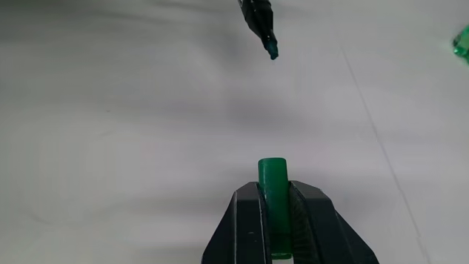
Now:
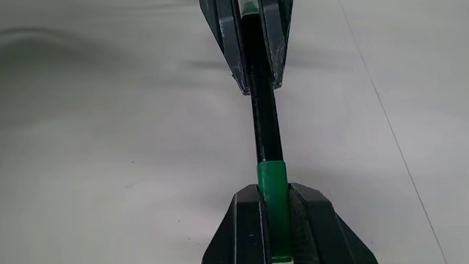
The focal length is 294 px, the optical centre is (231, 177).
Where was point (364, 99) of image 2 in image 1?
[332, 68]
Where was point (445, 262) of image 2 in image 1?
[404, 214]
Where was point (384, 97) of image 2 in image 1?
[349, 68]
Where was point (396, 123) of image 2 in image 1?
[360, 92]
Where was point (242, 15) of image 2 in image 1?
out of view
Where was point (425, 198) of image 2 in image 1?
[387, 158]
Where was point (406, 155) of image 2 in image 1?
[369, 120]
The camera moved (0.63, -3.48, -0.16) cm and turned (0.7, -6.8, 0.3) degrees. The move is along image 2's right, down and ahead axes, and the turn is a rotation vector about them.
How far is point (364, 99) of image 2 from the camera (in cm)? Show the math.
In image 1: (332, 68)
Lens distortion: small
Corrected for the turn = (332, 68) rotated by (-0.7, 6.8, -0.3) degrees = (372, 66)
Shift in y = 66 - 99 = -33 px
Pixels from centre = 66 - 177 = -111 px
Depth = (focal length * move down - pixels from centre * move ahead) / shift = (294 * (-3.48) - (-111) * (-0.16)) / (-33) = (-1023.12 - 17.76) / (-33) = -1040.88 / (-33) = 31.5 cm
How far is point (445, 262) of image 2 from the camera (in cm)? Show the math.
In image 1: (404, 214)
Lens distortion: small
Corrected for the turn = (404, 214) rotated by (-0.7, 6.8, -0.3) degrees = (455, 220)
Shift in y = 220 - 262 = -42 px
Pixels from centre = 220 - 177 = 43 px
Depth = (focal length * move down - pixels from centre * move ahead) / shift = (294 * (-3.48) - 43 * (-0.16)) / (-42) = (-1023.12 - (-6.88)) / (-42) = -1016.24 / (-42) = 24.2 cm
